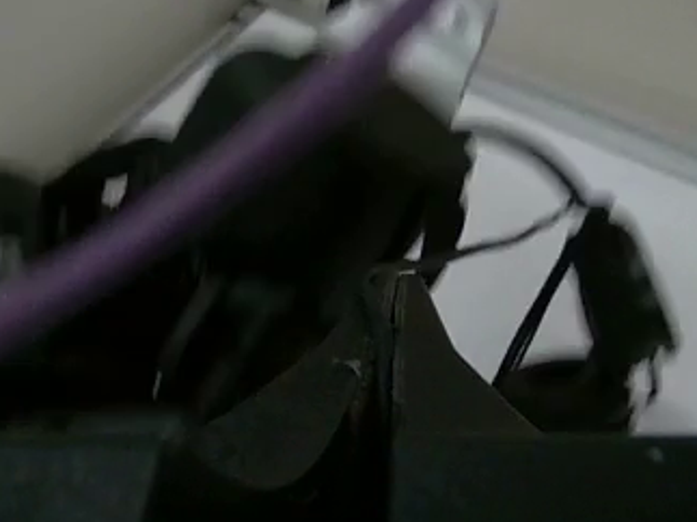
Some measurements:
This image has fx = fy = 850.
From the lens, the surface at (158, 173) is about 232 mm away.
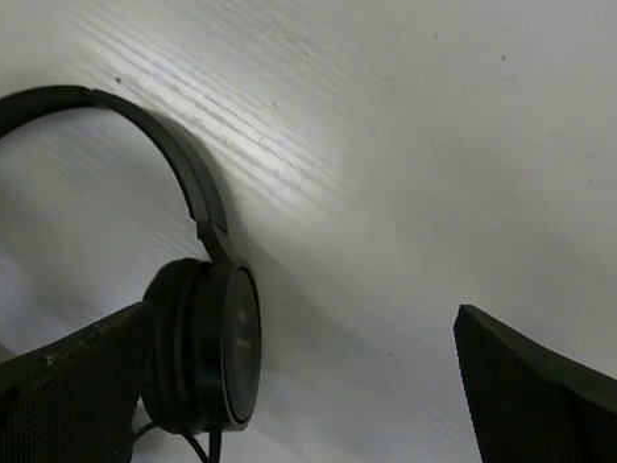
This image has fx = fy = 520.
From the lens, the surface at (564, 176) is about 218 mm away.
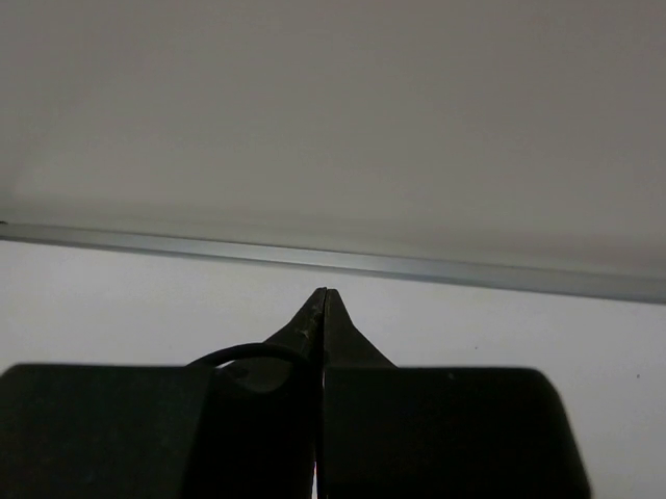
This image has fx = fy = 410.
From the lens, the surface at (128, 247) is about 526 mm away.
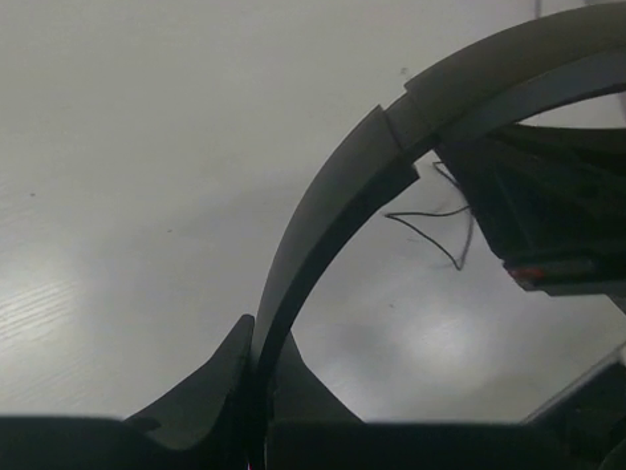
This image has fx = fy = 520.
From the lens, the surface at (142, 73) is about 455 mm away.
